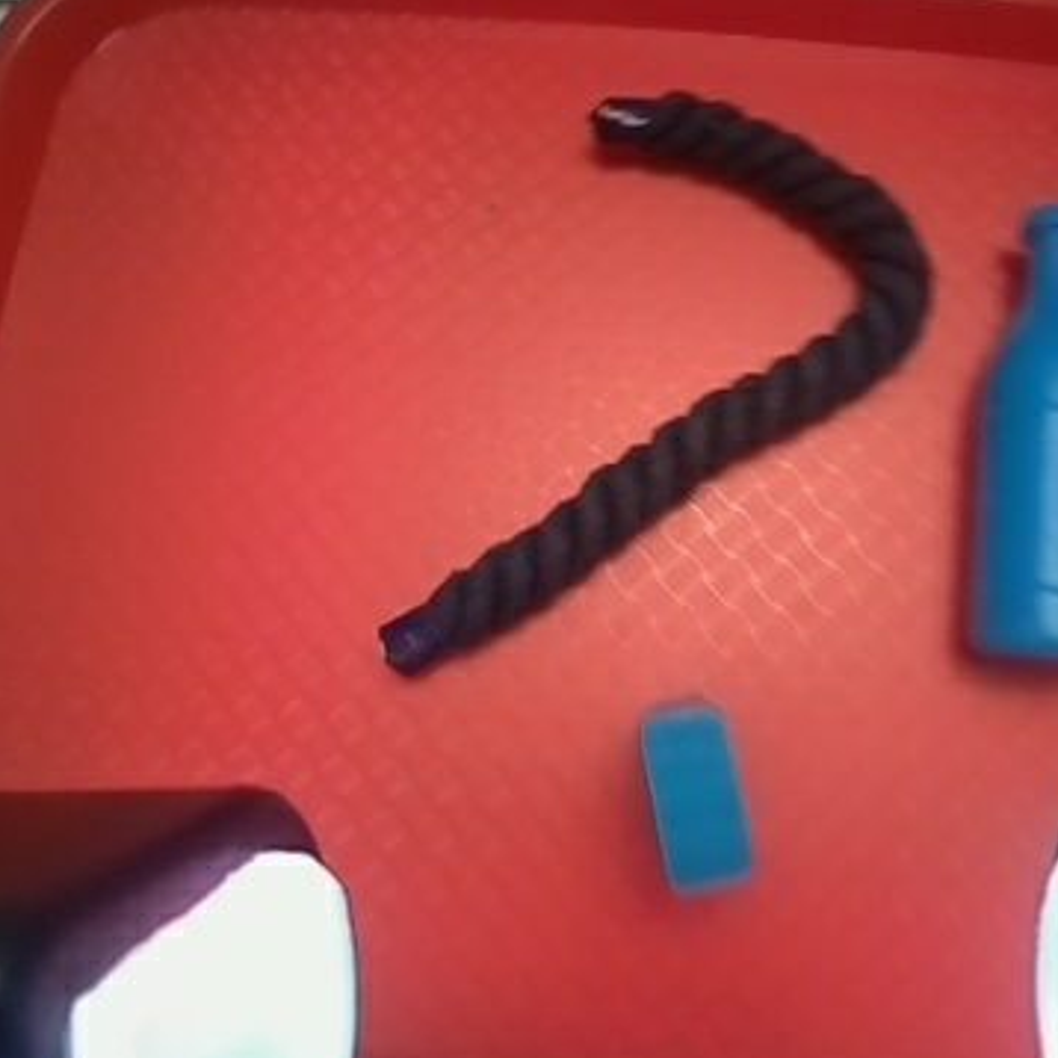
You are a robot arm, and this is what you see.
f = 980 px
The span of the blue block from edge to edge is 0.6 in.
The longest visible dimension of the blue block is 1.2 in.
